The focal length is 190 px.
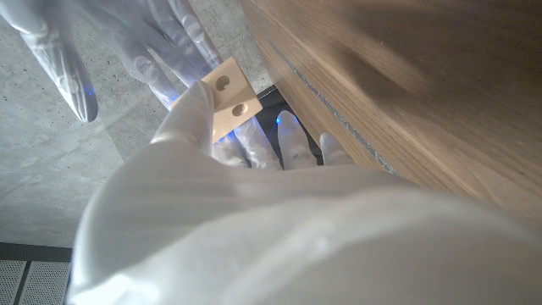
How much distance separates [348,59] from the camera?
213 millimetres

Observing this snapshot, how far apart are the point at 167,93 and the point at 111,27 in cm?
6.4

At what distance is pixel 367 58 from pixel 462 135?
0.097 metres

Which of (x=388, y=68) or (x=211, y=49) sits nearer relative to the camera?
(x=388, y=68)

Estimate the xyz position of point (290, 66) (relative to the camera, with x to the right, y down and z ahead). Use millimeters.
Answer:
(56, -196, 442)

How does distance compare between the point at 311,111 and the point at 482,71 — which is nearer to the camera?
the point at 482,71

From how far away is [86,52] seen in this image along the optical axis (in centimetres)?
57.7

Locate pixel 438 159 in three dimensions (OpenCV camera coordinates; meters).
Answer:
(0.148, 0.002, 0.162)

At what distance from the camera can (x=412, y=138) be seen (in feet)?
0.588

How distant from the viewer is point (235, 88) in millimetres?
142

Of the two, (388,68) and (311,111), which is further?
(311,111)

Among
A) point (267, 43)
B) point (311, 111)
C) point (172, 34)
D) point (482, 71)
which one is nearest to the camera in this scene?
point (482, 71)

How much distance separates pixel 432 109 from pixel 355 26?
0.096 meters

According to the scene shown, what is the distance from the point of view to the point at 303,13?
10.16 inches

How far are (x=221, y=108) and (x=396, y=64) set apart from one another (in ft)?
0.477

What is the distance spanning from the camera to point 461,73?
11.2 centimetres

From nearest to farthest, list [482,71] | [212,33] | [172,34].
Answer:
[482,71]
[172,34]
[212,33]

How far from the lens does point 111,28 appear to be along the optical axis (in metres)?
0.170

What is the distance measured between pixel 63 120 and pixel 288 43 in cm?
83.3

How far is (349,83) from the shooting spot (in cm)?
23.7

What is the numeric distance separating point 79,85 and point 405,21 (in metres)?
0.256

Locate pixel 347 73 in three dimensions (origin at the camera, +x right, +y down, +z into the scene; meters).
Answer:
(0.098, -0.094, 0.229)

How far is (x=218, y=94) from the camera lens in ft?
0.466
